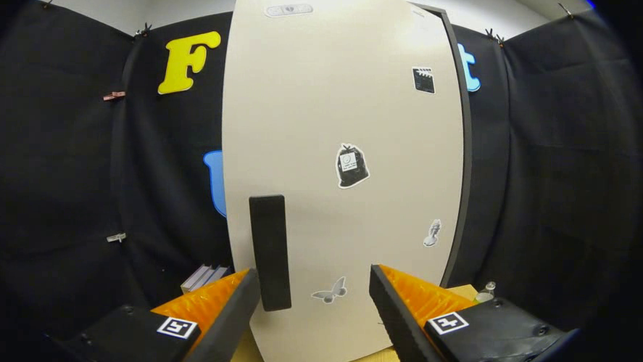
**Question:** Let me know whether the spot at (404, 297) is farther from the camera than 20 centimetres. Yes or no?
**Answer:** no

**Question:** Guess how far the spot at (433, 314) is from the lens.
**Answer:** 8.2 centimetres

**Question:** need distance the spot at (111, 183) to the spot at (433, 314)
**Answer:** 114.8 centimetres

